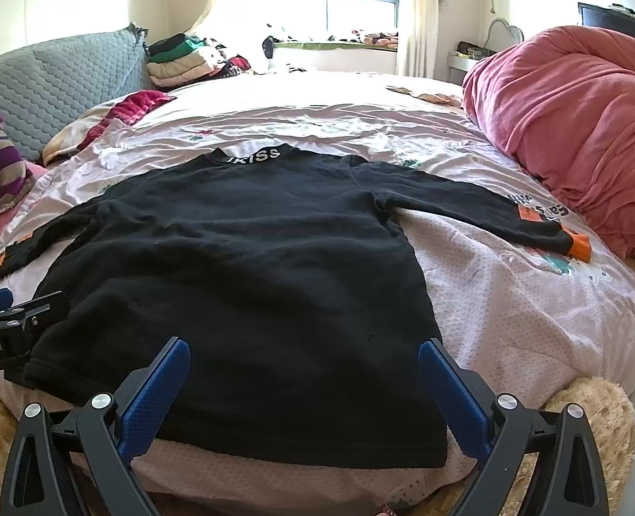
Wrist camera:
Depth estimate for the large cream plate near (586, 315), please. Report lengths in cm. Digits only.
not in frame

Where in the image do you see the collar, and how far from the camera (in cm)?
(257, 155), 46.6 centimeters

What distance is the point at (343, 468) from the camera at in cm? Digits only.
15.3

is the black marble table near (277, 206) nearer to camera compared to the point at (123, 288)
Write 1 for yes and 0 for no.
not visible

